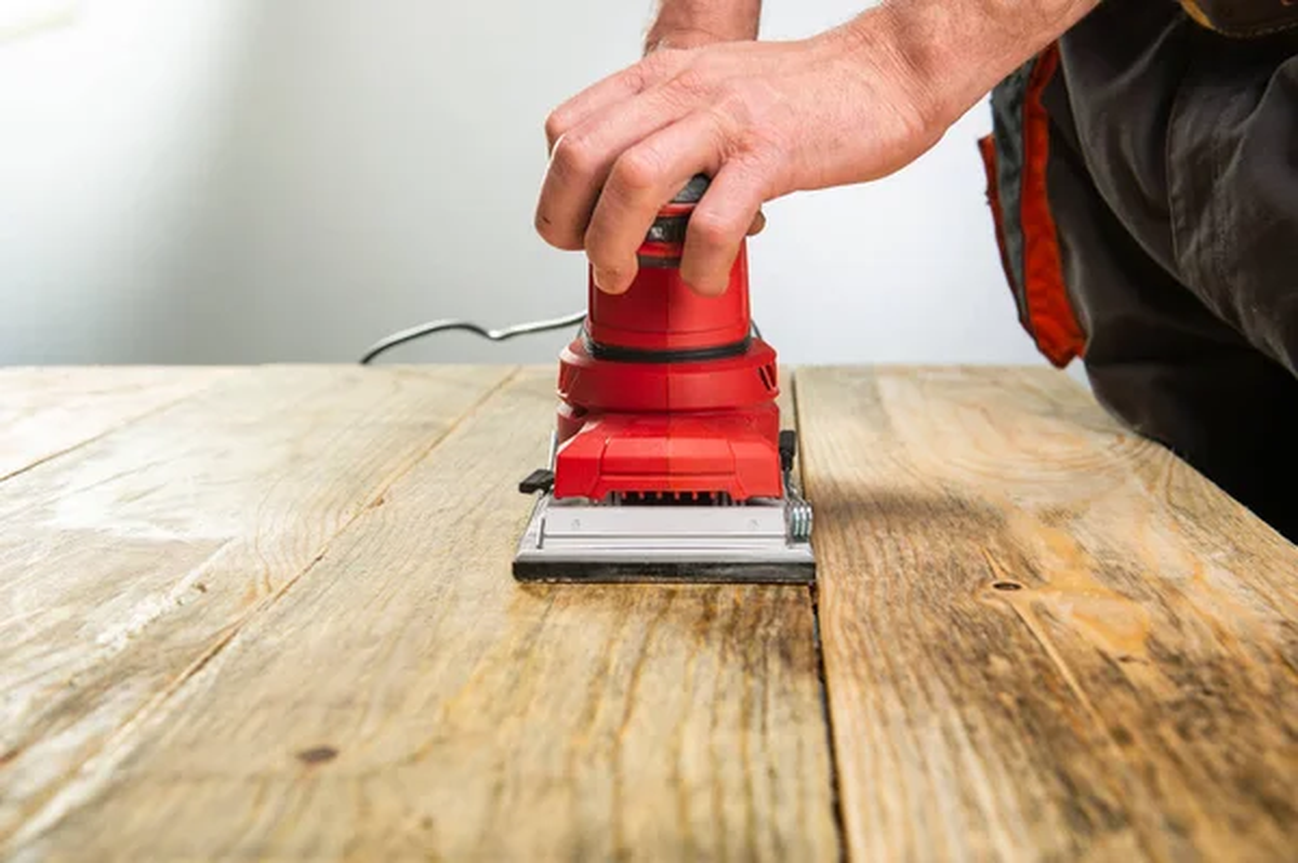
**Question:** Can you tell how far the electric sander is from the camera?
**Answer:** Its depth is about 70.4 cm.

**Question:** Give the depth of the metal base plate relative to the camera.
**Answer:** Its depth is about 69.3 cm.

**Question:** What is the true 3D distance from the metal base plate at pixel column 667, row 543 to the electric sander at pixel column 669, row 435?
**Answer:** Best guess: 3.7 cm.

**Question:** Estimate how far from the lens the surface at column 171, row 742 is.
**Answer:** About 56.5 cm from the camera.

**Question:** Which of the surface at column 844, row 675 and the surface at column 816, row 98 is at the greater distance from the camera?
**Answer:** The surface at column 816, row 98 is the more distant one.

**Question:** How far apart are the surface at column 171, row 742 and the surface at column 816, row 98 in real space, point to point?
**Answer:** About 30.2 cm apart.

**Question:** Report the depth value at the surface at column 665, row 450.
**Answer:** Close to 69.6 cm.

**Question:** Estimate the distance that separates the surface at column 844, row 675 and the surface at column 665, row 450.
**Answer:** Roughly 12.4 cm.

